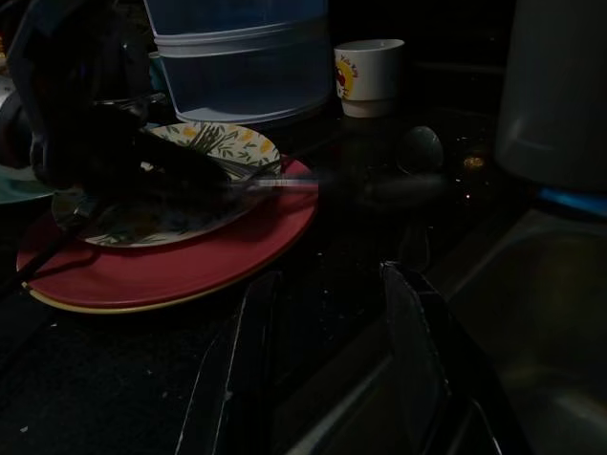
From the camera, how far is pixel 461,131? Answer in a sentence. Looking through the camera, pixel 461,131 is about 43.4 centimeters away.
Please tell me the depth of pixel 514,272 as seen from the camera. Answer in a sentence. As far as I can tell, pixel 514,272 is 28.8 centimeters from the camera.
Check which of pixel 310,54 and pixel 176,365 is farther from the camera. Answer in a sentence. Out of pixel 310,54 and pixel 176,365, the one further from the camera is pixel 310,54.
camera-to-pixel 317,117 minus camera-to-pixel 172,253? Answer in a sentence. With pixel 172,253 set to zero depth, pixel 317,117 sits at 27.4 centimeters.
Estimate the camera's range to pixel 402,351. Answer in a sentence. From where the picture was taken, pixel 402,351 is about 8.6 centimeters away.
